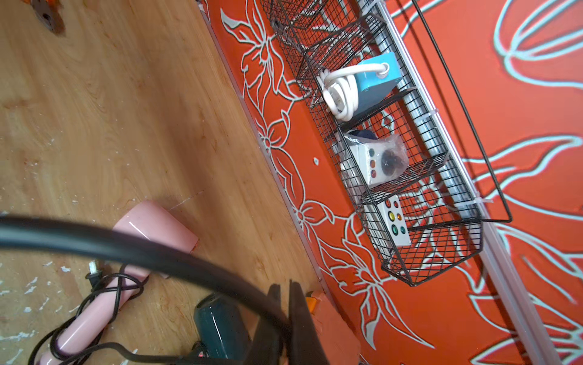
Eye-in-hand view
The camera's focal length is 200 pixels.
lens-to-point at (413, 132) distance: 0.369 m
the point at (461, 74) ↔ the point at (171, 332) distance: 0.669 m
distance between the point at (144, 127) and the point at (112, 330): 0.394 m
nearer to lens (the point at (112, 330) / the point at (117, 86)): the point at (112, 330)
proximity winner the point at (505, 239) vs the point at (171, 332): the point at (505, 239)
line length the point at (413, 132) to the point at (505, 239): 0.208 m
